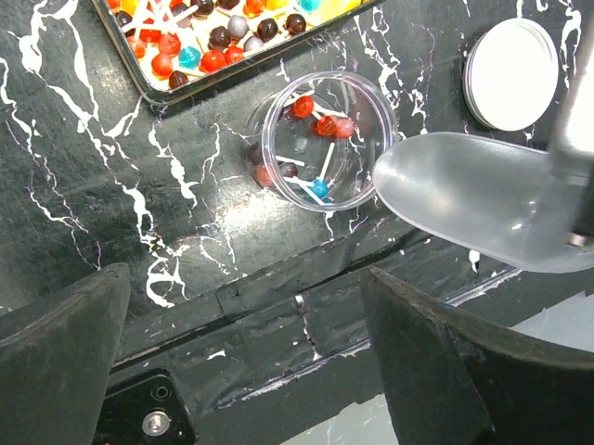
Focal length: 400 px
Q: Do you need to move left to be aligned with the white lid at (512, 76)?
A: no
Q: how much further forward from the fingertips to the white lid at (512, 76)
Answer in cm.
A: 21.7 centimeters
Q: What's the fingertip-to-target distance if the target is the translucent scoop? Answer in cm.
A: 12.2 centimeters
